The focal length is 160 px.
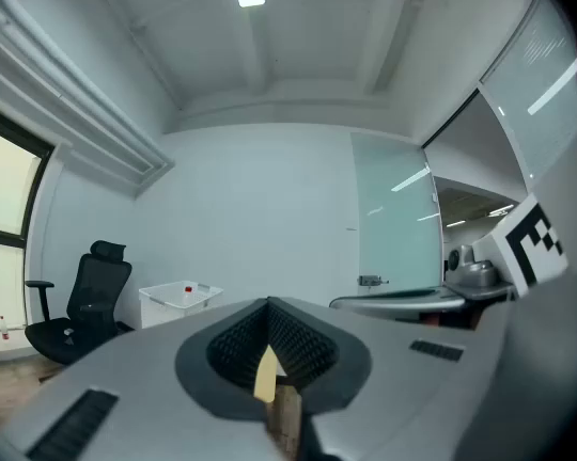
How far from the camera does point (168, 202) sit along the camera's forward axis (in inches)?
53.98

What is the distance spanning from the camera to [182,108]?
1682 millimetres

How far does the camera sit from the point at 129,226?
1.304m

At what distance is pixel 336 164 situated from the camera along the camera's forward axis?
1.482 m

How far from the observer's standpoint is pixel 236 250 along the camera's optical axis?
4.334 feet

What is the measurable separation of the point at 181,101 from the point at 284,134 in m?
1.738

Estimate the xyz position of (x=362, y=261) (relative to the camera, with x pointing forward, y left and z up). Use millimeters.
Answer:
(1320, -628, -269)

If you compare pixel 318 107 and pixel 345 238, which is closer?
pixel 345 238

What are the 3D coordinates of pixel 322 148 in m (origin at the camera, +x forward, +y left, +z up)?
(1.511, -0.355, 0.820)

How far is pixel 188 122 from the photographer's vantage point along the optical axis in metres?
1.642

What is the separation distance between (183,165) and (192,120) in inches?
32.53

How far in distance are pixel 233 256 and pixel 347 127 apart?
1.807 metres

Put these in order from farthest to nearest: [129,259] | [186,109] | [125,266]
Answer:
1. [186,109]
2. [129,259]
3. [125,266]

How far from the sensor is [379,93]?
1.807 metres

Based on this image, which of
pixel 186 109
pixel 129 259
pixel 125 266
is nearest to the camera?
pixel 125 266

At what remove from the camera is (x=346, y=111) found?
173.4cm

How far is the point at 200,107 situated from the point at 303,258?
7.913ft

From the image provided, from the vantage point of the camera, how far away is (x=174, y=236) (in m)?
1.316

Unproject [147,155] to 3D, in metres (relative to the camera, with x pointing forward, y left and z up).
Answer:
(1.192, 1.440, 0.773)

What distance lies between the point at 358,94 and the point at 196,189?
98.10 inches

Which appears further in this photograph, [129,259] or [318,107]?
[318,107]

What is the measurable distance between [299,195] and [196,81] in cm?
217.0
